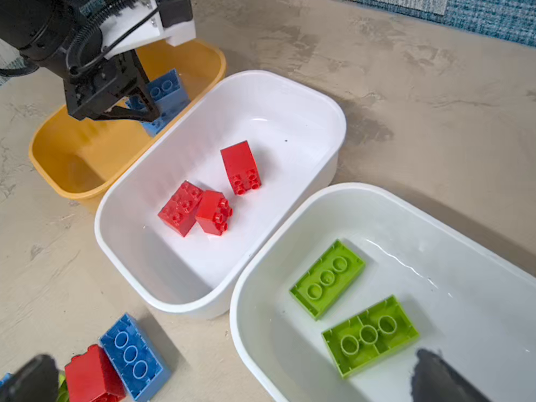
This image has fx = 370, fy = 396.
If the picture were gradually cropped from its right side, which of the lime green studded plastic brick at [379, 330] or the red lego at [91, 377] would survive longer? the red lego
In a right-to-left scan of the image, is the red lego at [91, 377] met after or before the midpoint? after
